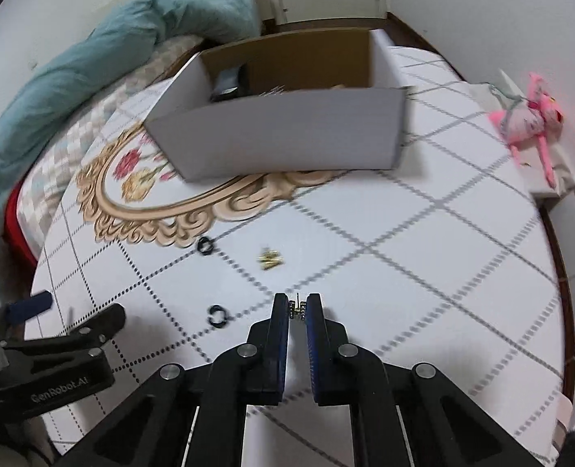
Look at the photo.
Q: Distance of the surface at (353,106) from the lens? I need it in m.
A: 0.126
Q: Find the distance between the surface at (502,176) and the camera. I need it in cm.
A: 14.9
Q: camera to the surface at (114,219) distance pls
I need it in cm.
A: 20.9
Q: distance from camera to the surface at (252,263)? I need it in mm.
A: 159
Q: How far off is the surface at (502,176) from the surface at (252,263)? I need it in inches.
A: 8.4
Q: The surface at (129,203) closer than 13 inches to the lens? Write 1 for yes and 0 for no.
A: 1
